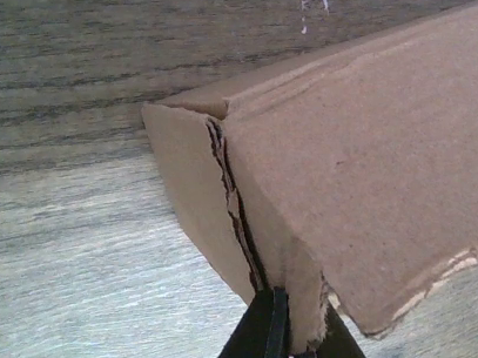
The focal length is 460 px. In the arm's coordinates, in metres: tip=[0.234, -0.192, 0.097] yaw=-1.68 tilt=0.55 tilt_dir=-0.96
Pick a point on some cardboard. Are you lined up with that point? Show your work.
Cardboard: pixel (365, 168)
Spot straight below the gripper: (252, 280)
Offset right in the picture ≈ 0.018 m
Offset up in the picture ≈ 0.030 m
Picture right, in the arm's axes = (cos(yaw), sin(yaw)) = (cos(-1.68), sin(-1.68)) = (-0.109, -0.994)
Picture up, in the arm's axes = (-sin(yaw), cos(yaw)) = (0.994, -0.109)
Move = offset right × picture right + offset up × picture up = 0.018 × (-0.109, -0.994) + 0.030 × (0.994, -0.109) = (0.028, -0.021) m
Goal = tip + move = (0.234, -0.192) + (0.028, -0.021) = (0.262, -0.213) m
Distance to move = √(0.028² + (-0.021)²) = 0.035 m
Lined up (within 0.02 m)? 0.035 ≥ 0.02, so no
